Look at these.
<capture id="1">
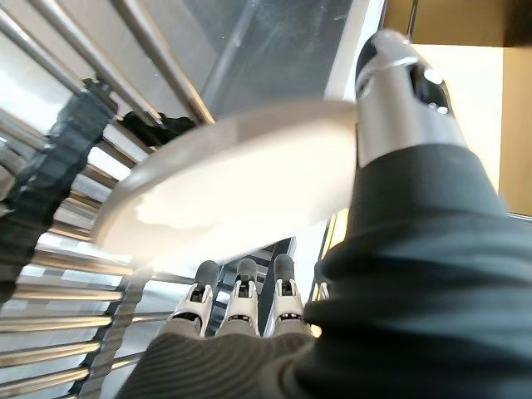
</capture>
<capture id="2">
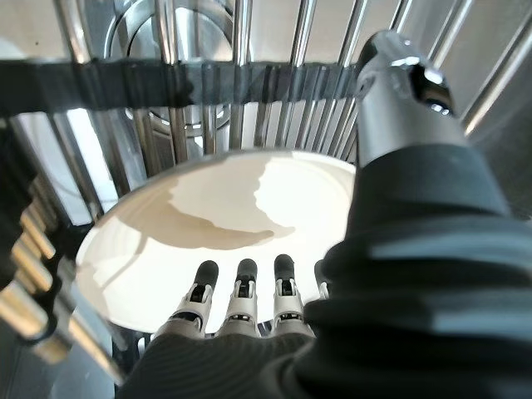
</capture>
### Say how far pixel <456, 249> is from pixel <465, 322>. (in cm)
1.2 cm

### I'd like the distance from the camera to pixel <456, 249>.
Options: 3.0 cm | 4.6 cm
4.6 cm

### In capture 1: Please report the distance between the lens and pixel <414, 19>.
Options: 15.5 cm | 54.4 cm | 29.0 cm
54.4 cm

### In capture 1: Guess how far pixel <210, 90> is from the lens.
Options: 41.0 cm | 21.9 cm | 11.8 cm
41.0 cm

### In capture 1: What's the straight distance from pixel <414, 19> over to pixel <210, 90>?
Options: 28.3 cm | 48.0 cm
48.0 cm

